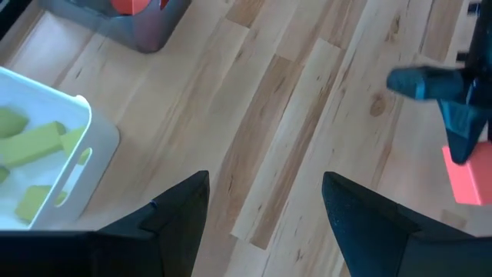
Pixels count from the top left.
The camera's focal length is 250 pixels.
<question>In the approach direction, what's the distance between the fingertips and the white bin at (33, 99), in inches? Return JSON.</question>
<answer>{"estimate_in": 7.7}</answer>
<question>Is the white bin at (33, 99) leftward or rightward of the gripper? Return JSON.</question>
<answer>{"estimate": "left"}</answer>
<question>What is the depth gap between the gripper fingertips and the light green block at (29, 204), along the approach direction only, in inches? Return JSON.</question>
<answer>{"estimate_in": 4.8}</answer>
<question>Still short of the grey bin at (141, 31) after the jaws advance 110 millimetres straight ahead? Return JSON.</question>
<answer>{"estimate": true}</answer>
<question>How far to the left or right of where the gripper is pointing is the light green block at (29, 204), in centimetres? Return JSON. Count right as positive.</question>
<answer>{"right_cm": -23.8}</answer>
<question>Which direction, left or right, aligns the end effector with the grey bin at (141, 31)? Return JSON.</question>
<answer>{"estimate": "left"}</answer>
